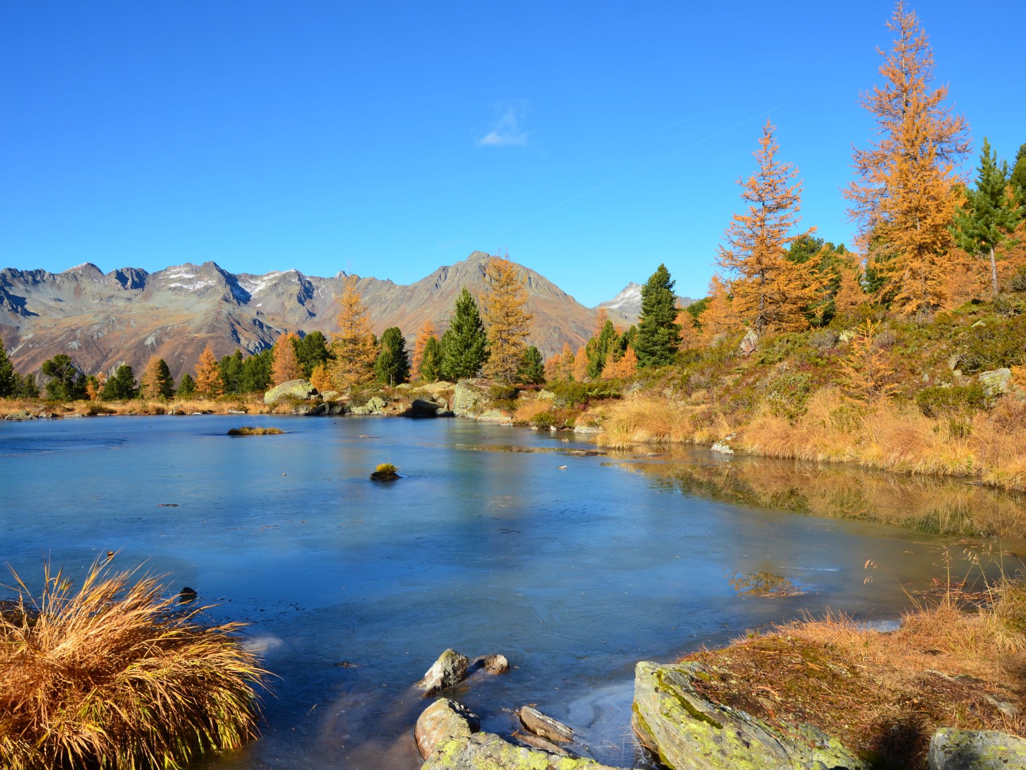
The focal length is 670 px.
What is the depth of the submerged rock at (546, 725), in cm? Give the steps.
Opposite edges: (519, 711), (572, 741)
Real size ≈ 42.1 cm
Size in the image = √((572 - 519)² + (741 - 711)²) = 61 px
Distance = focal length · real size / size in the image = 670 · 42.1 / 61 = 462.4 cm
